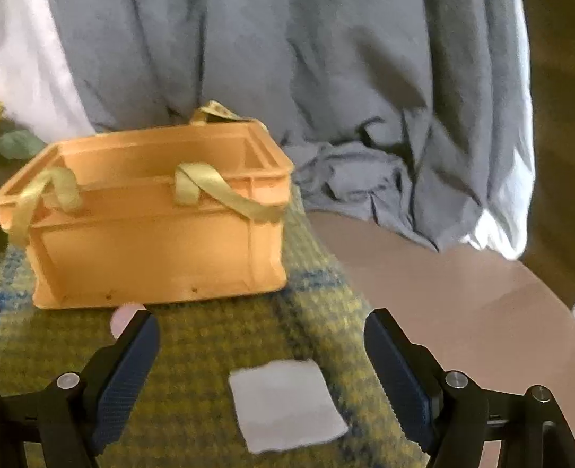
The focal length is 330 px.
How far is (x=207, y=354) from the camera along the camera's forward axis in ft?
0.883

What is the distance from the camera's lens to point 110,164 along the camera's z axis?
0.377m

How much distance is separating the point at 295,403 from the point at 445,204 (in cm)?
34.3

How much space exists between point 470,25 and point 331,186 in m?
0.311

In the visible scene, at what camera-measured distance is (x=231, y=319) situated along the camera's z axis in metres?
0.308

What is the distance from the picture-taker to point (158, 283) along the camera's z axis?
1.021 feet

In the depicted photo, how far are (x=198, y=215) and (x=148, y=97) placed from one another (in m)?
0.217

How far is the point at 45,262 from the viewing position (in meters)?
0.254

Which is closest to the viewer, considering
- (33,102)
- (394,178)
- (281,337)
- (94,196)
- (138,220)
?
(94,196)

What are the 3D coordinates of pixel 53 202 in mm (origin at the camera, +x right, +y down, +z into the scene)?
(-194, -26, 221)

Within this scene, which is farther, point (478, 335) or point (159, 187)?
point (478, 335)

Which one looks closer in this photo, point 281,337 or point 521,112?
point 281,337

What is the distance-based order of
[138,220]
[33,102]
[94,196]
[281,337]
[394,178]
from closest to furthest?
1. [94,196]
2. [138,220]
3. [281,337]
4. [33,102]
5. [394,178]

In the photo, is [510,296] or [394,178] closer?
[510,296]

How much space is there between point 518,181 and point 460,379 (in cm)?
45.8

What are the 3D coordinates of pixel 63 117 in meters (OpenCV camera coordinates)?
(-0.337, -0.177, 0.386)

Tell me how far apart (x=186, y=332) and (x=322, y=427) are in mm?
152

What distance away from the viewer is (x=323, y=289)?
354 mm

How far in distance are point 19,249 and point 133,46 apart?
12.98 inches

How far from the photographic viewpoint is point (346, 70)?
1.367 ft

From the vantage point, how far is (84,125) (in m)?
0.428

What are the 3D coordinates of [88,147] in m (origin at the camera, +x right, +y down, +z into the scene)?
(-0.258, -0.112, 0.359)

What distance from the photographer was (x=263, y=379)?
242mm
